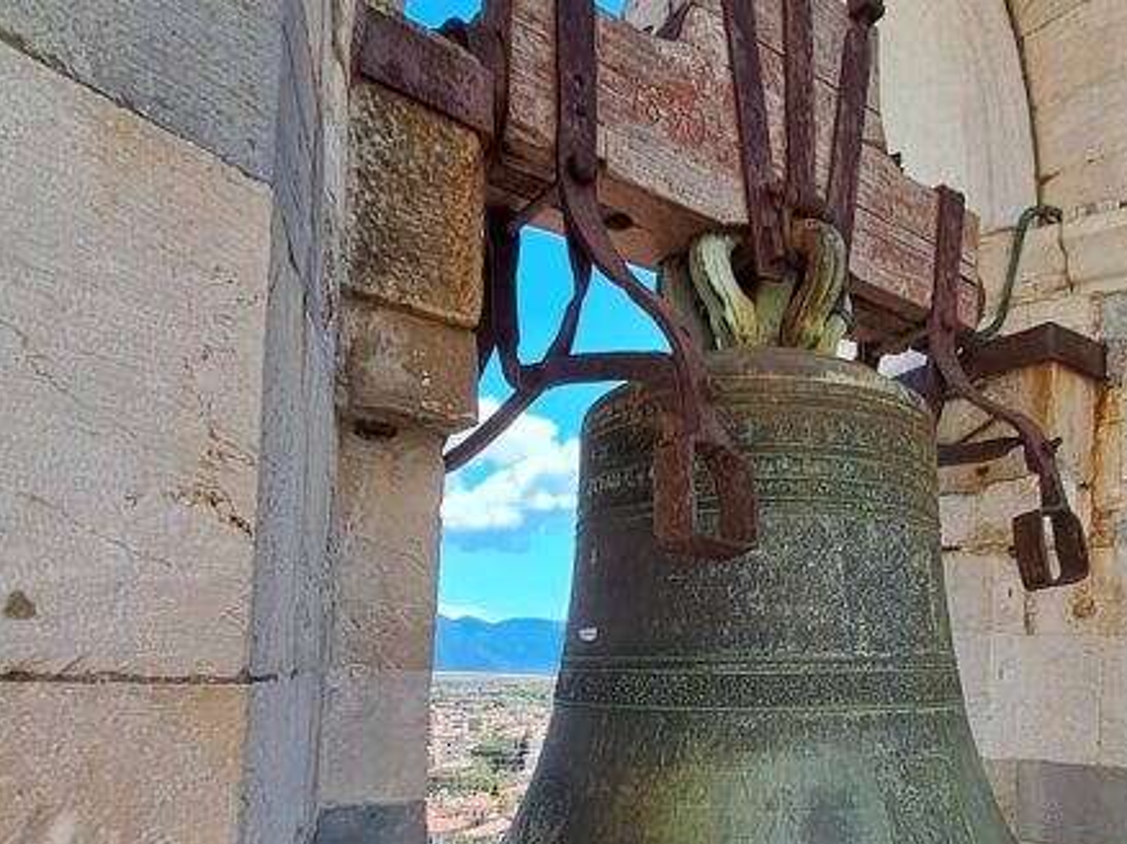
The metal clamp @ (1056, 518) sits 2.5 m from the camera.
